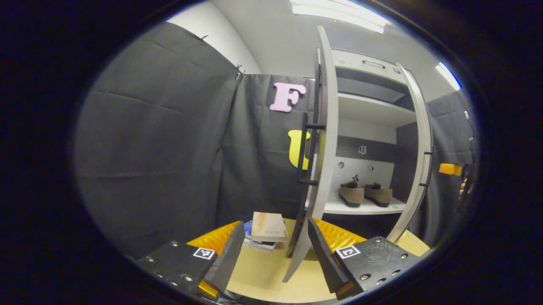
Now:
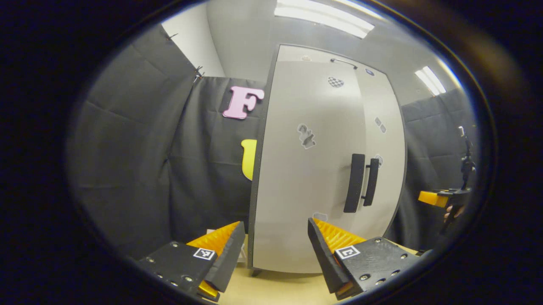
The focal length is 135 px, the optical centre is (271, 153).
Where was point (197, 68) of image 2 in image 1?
[237, 67]
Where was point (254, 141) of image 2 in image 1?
[300, 132]
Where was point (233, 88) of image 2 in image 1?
[276, 84]
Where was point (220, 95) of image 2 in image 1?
[265, 91]
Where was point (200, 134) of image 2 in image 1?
[250, 126]
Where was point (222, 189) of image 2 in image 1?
[270, 175]
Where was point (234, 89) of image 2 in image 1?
[277, 85]
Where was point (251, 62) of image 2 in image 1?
[286, 58]
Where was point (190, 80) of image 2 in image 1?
[233, 77]
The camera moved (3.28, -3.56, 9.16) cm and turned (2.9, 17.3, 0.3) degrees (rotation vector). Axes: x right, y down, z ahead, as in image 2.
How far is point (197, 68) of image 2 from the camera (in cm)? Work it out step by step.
In image 1: (237, 67)
Lens distortion: too large to triangulate
Depth by eye ≈ 90.2 cm
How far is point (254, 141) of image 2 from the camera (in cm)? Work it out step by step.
In image 1: (300, 132)
Lens distortion: small
Without the rotation = (300, 132) rotated by (-2.9, -17.3, -0.3) degrees = (259, 139)
Shift in x = 259 − 254 = 5 px, too small to triangulate
Depth by eye ≈ 92.6 cm
